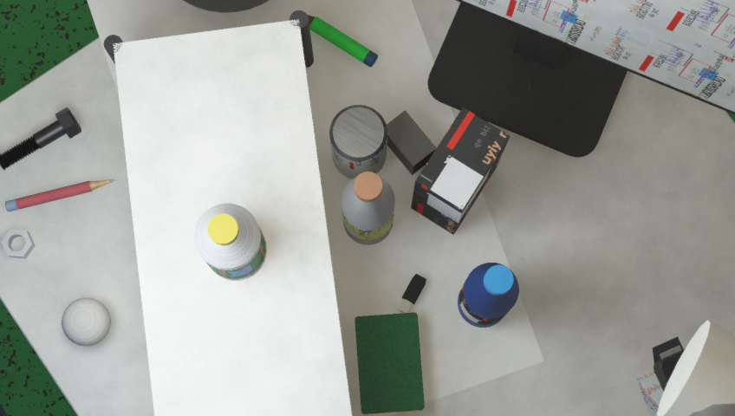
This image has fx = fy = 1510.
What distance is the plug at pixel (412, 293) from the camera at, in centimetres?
179 centimetres
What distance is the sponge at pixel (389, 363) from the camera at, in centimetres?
176 centimetres
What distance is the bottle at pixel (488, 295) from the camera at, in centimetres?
161 centimetres
